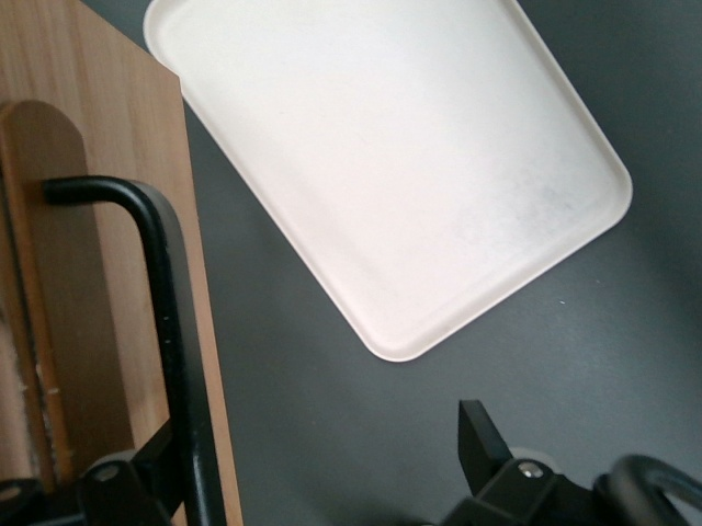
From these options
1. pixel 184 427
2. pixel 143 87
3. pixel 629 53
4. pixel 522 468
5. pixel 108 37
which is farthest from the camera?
pixel 629 53

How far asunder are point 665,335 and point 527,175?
196 mm

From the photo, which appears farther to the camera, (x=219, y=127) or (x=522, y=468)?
(x=219, y=127)

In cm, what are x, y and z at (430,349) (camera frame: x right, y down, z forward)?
(6.9, 8.0, 39.3)

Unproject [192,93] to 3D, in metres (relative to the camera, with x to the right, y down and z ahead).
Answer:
(-0.145, -0.150, 0.371)

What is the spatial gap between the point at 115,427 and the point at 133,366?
22 mm

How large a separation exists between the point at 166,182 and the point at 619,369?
16.08 inches

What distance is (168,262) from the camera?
11.4cm

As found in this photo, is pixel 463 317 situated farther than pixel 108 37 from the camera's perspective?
Yes

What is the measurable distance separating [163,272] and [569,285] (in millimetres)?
364

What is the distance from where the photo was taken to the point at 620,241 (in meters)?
0.374

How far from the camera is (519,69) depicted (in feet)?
1.176

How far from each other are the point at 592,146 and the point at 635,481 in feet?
1.134

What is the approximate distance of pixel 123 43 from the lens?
180mm

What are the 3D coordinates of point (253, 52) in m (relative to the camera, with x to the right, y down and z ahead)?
(-0.089, -0.184, 0.366)

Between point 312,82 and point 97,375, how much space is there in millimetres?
308

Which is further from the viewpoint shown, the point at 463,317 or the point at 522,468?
the point at 463,317

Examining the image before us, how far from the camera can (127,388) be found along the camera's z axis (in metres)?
0.147

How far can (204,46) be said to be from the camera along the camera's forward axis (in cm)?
36.6

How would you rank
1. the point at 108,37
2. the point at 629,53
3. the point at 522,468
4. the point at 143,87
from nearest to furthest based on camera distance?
1. the point at 522,468
2. the point at 108,37
3. the point at 143,87
4. the point at 629,53

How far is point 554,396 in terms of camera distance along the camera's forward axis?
39.5 centimetres

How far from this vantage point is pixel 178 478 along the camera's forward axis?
0.381 feet

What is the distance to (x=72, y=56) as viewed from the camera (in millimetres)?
144
